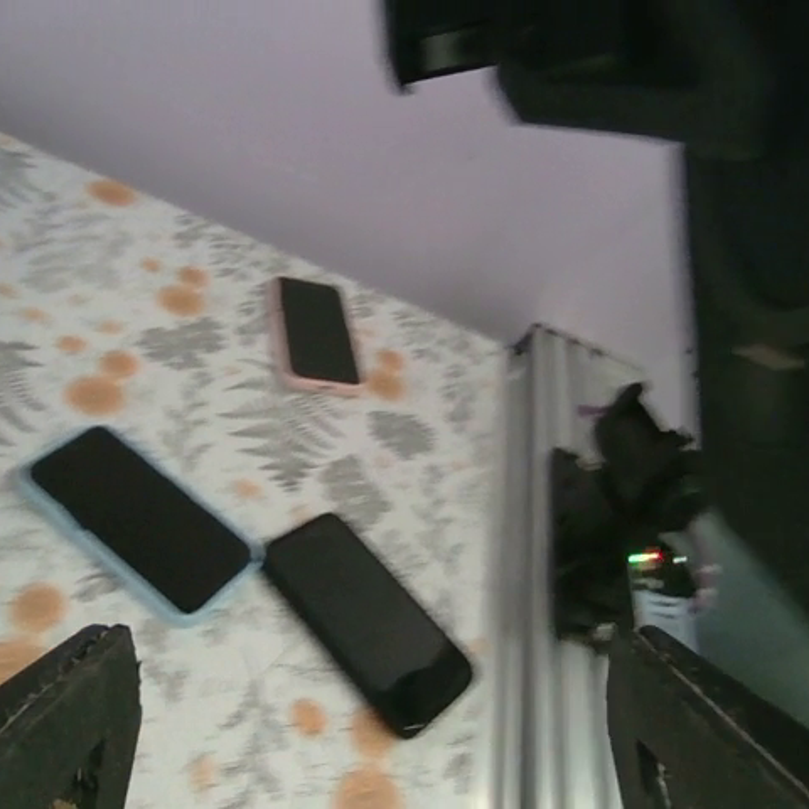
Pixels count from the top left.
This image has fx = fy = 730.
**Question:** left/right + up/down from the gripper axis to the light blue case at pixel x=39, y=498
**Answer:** 20.5 cm left / 17.1 cm down

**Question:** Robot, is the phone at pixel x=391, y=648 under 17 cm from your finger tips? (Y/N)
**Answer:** N

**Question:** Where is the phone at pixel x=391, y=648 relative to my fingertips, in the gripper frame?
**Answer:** 1.3 cm right / 26.2 cm down / 27.9 cm forward

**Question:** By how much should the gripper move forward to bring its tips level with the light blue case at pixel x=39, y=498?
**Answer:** 30.7 cm

